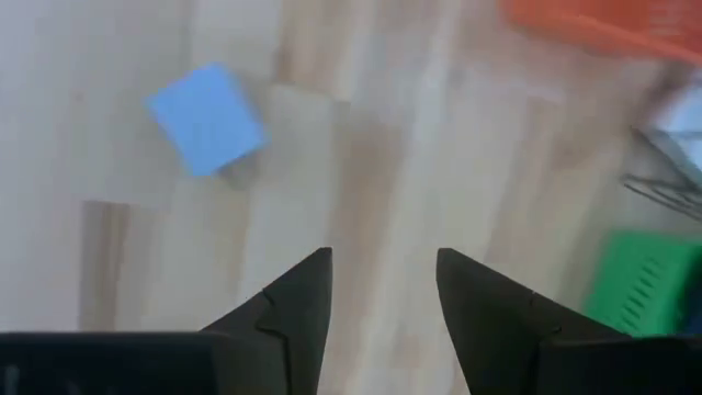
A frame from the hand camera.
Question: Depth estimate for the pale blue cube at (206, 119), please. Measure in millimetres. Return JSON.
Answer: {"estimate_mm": 167}

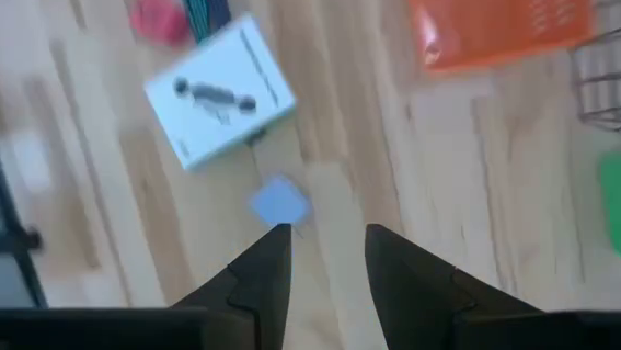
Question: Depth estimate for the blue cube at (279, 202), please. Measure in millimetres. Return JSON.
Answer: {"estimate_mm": 313}

